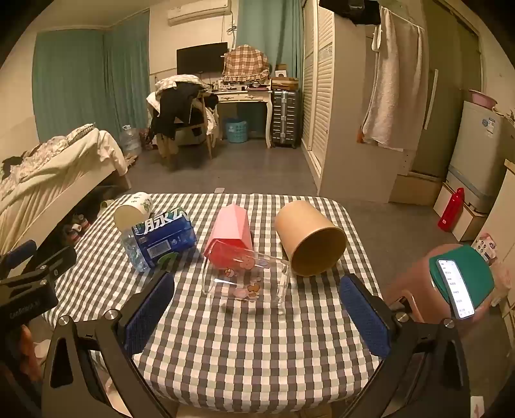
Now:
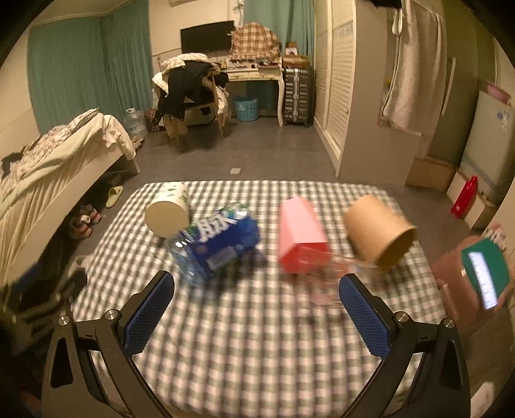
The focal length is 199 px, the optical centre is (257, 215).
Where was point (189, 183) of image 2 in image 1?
[157, 195]
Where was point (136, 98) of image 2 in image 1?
[133, 115]
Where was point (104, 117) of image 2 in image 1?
[99, 133]
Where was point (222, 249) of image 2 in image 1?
[159, 241]
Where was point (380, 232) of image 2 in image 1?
[296, 231]
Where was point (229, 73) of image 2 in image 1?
[219, 95]
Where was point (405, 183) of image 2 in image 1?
[389, 200]
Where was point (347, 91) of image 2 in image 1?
[328, 110]
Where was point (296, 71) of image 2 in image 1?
[284, 93]
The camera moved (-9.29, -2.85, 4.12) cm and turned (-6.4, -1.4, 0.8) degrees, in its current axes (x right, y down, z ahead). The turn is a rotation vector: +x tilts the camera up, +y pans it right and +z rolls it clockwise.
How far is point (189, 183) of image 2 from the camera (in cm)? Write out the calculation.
Same point in image 1: (157, 195)
Lens distortion: too large to triangulate
Depth by eye ≈ 41.5 cm
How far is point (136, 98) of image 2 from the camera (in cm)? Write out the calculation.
Same point in image 1: (133, 115)
Lens distortion: too large to triangulate
Depth by eye ≈ 241.9 cm
